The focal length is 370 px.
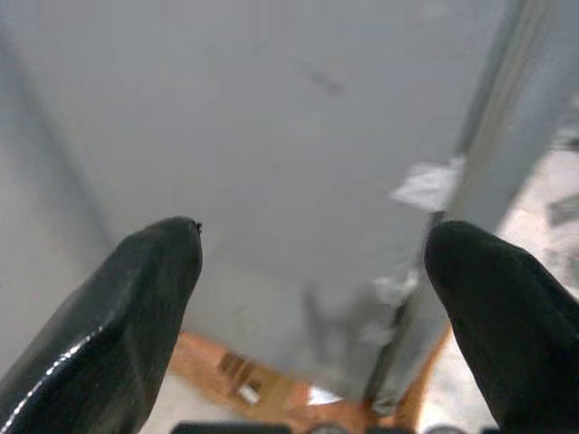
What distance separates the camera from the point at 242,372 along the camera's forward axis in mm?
714

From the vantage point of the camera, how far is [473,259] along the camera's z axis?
8.3cm

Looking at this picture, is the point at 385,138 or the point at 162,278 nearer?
the point at 162,278

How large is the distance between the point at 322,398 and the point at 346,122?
508 millimetres

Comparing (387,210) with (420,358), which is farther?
(420,358)

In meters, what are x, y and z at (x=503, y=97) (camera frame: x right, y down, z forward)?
(0.118, -0.066, 0.205)

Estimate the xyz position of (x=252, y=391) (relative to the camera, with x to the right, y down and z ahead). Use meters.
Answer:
(-0.075, 0.334, 0.704)

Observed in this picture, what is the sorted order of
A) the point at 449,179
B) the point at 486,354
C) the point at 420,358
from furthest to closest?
the point at 420,358 > the point at 449,179 > the point at 486,354

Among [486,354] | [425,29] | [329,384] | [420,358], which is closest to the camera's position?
[486,354]

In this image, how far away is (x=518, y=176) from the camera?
227mm

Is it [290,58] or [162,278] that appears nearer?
[162,278]

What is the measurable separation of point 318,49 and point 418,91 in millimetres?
67

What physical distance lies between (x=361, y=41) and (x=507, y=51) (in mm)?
78

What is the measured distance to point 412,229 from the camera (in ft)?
0.955

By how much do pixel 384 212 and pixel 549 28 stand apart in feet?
0.500

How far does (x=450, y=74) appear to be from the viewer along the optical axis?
0.208 m

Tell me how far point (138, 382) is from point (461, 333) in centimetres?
7.0

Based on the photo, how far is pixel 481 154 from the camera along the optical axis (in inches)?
9.06

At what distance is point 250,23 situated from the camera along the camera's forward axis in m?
0.242

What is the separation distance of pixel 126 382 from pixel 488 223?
0.257 m

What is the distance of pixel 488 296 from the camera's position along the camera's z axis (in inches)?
2.98

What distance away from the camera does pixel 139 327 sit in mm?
63

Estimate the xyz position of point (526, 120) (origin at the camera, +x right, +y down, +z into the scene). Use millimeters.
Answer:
(133, -54, 208)
